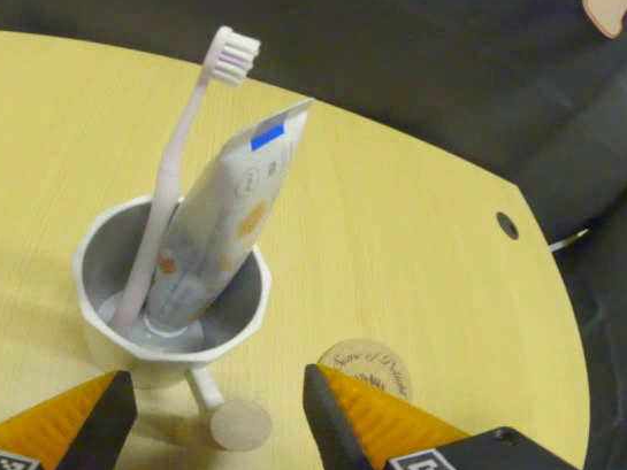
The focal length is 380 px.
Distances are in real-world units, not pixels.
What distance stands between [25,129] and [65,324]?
20.4 centimetres

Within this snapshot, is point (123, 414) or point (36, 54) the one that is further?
point (36, 54)

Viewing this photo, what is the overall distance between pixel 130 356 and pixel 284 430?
0.144m

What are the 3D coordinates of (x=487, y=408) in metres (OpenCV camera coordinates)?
(0.191, 0.198, 0.310)

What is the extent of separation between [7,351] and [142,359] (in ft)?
0.389

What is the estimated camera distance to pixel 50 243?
199mm

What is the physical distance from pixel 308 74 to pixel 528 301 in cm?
47.0

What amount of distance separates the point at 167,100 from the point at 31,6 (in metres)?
0.272

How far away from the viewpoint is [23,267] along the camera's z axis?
180 millimetres

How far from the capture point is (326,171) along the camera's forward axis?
1.280 ft

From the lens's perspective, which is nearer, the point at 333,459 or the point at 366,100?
the point at 333,459

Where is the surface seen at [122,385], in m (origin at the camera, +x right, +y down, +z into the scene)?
(-0.073, 0.072, 0.123)

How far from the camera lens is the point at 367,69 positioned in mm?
449

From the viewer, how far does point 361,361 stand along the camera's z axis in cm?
27.1

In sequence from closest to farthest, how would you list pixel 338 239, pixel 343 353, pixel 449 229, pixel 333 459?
pixel 333 459
pixel 343 353
pixel 338 239
pixel 449 229

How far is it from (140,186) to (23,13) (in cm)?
37.4

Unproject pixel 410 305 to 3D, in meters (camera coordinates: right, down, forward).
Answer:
(0.093, 0.074, 0.335)

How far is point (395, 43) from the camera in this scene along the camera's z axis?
417 mm

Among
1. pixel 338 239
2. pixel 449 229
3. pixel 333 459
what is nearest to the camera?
pixel 333 459

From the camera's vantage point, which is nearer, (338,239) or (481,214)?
(338,239)

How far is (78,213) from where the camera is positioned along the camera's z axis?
222 millimetres

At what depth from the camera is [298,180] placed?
0.360 metres

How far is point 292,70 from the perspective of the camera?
17.43 inches
